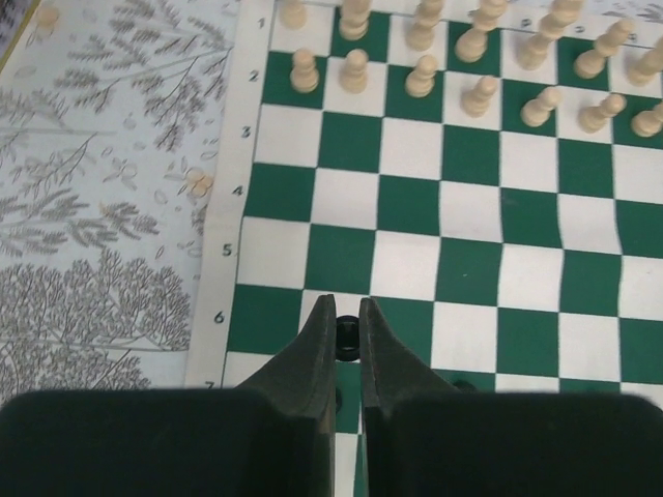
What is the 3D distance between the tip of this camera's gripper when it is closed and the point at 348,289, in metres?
0.10

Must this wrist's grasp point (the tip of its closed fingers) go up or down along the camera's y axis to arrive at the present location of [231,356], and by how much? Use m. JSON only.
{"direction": "down", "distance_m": 0.037}

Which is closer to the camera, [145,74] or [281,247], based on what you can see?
[281,247]

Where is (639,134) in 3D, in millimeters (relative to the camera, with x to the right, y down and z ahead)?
(199, -74, 274)

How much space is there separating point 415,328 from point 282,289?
0.08 metres

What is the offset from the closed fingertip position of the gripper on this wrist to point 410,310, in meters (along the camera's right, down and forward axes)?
(0.038, 0.014, 0.098)

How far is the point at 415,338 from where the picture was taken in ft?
0.80

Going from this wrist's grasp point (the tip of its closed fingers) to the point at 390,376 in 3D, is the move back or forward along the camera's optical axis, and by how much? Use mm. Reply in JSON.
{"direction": "back", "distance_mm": 66}

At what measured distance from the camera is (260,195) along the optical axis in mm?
258

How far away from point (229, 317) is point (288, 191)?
0.08m

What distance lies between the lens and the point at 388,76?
0.909 feet

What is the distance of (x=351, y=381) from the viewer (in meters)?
0.13

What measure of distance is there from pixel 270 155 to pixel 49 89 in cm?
13.6

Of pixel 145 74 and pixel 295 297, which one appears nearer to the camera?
pixel 295 297

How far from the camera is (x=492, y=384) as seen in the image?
0.787 ft

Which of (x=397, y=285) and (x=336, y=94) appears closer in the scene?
(x=397, y=285)

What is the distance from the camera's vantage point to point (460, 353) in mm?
243

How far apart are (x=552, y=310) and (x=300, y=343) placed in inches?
7.84

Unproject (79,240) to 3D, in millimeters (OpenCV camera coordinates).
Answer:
(-138, -4, 252)

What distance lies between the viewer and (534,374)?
242 millimetres

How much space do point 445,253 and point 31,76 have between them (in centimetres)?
26.4

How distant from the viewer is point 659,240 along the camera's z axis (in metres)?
0.26

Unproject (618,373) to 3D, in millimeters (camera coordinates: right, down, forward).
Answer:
(165, 72, 243)

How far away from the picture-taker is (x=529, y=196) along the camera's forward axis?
263 millimetres

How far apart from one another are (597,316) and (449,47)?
0.624 ft
